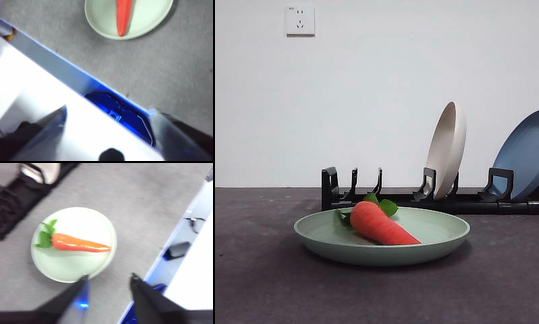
**Question:** Which one's further back, the spot at pixel (170, 174) or the green plate at (69, 266)?
[A] the spot at pixel (170, 174)
[B] the green plate at (69, 266)
**Answer:** A

**Question:** What's the depth of the spot at pixel (100, 221) in this frame?
[A] 34.2 inches
[B] 17.9 inches
[C] 65.2 inches
**Answer:** B

**Question:** How far back from the lens is the spot at pixel (131, 271)?
[A] 28.0 inches
[B] 15.7 inches
[C] 49.8 inches
**Answer:** B

